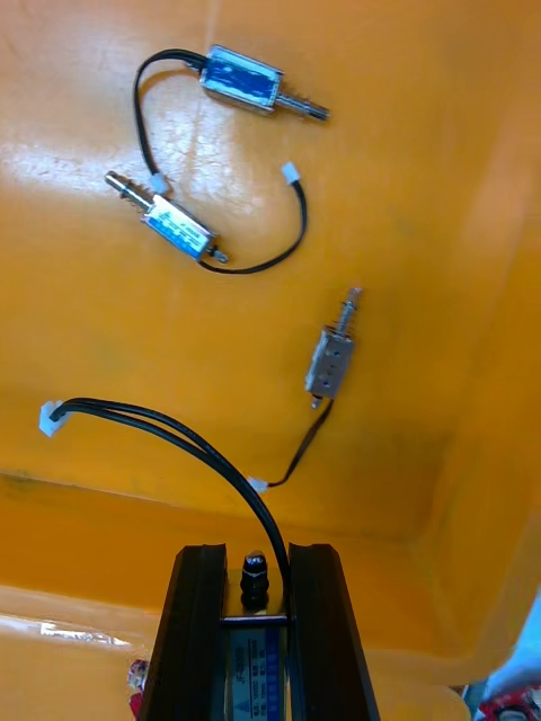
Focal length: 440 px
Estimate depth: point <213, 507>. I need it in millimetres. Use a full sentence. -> Point <213, 507> appears at a camera distance of 246 mm.
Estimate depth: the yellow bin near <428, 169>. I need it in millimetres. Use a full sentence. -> The yellow bin near <428, 169> appears at a camera distance of 192 mm.
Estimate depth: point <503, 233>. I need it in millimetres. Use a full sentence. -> Point <503, 233> appears at a camera distance of 198 mm.
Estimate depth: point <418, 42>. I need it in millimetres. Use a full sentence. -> Point <418, 42> appears at a camera distance of 178 mm.
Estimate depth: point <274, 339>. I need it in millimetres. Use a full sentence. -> Point <274, 339> appears at a camera distance of 217 mm.
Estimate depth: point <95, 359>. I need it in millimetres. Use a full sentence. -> Point <95, 359> appears at a camera distance of 223 mm.
